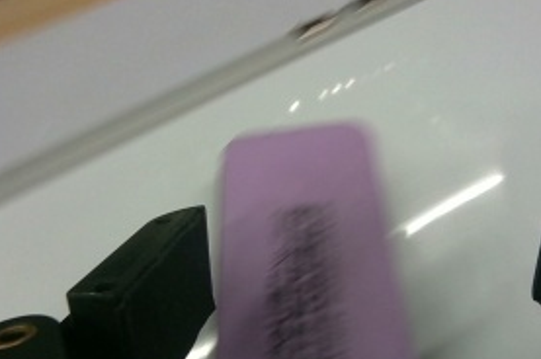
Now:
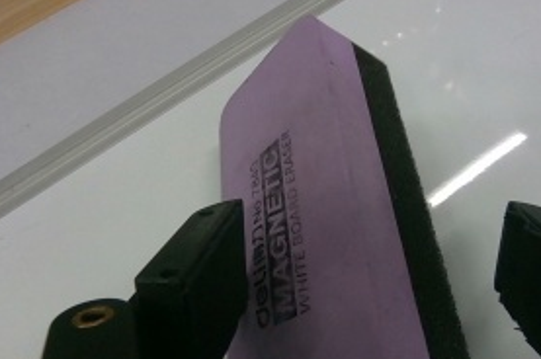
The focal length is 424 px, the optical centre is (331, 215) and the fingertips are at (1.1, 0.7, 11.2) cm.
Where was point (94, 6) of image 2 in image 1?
[78, 29]
